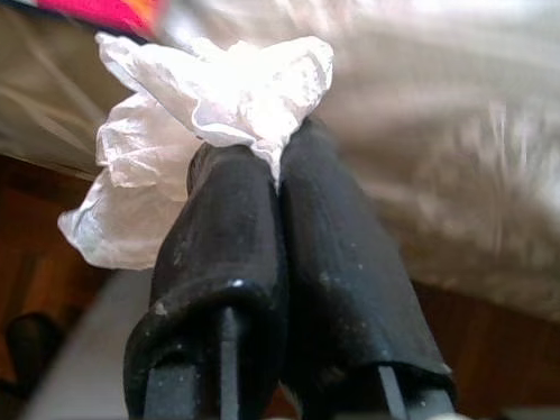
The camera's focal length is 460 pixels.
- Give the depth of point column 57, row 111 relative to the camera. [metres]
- The estimated depth of point column 57, row 111 from the camera is 0.205 m.
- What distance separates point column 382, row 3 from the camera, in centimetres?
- Measured from the camera, point column 382, row 3 is 17.5 cm away.
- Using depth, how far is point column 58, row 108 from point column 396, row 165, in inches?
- From point column 58, row 108 to point column 396, row 165 it is 6.3 in.
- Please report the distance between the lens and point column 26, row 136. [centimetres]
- The z-distance from the camera to point column 26, row 136 is 23.0 cm.
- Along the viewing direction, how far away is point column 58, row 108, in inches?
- The z-distance from the camera to point column 58, row 108 is 8.0 in.
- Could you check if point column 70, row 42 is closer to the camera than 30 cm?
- yes
